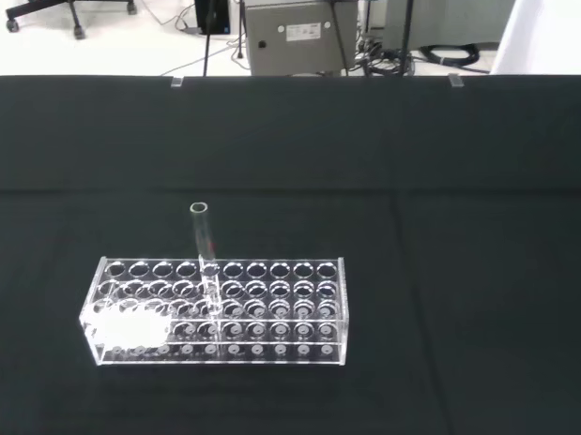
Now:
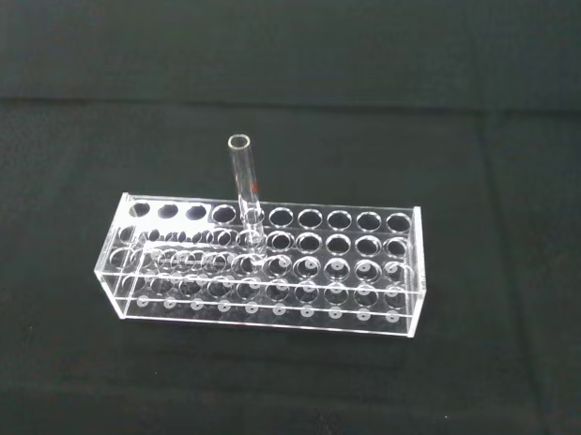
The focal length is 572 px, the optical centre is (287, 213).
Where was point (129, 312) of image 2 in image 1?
[105, 358]
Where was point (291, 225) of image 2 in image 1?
[241, 276]
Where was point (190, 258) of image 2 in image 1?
[158, 307]
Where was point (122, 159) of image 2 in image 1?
[96, 236]
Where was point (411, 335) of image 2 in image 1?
[342, 362]
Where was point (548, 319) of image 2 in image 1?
[450, 346]
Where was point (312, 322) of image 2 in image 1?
[261, 358]
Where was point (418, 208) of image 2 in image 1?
[341, 258]
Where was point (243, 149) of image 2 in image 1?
[202, 213]
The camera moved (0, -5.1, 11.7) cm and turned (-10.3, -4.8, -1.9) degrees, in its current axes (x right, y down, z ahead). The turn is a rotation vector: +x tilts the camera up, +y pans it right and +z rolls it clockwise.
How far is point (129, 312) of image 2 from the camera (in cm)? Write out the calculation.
In image 1: (105, 358)
Lens distortion: small
With the camera's turn undone = (105, 358) rotated by (10.3, 4.8, 1.9) degrees = (158, 245)
Disparity in y = 245 − 312 = -67 px
Pixels from centre = 245 − 213 = 32 px
Depth = (focal length × move down − pixels from centre × move ahead) ÷ disparity = (572 × (-5.1) − 32 × 11.7) ÷ (-67) = (-2917.2 − 374.4) ÷ (-67) = -3291.6 ÷ (-67) = 49.1 cm
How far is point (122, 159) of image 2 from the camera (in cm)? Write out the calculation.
In image 1: (96, 236)
Lens distortion: small
With the camera's turn undone = (96, 236) rotated by (10.3, 4.8, 1.9) degrees = (147, 128)
Disparity in y = 128 − 159 = -31 px
Pixels from centre = 128 − 213 = -85 px
Depth = (focal length × move down − pixels from centre × move ahead) ÷ disparity = (572 × (-5.1) − (-85) × 11.7) ÷ (-31) = (-2917.2 − (-994.5)) ÷ (-31) = -1922.7 ÷ (-31) = 62.0 cm
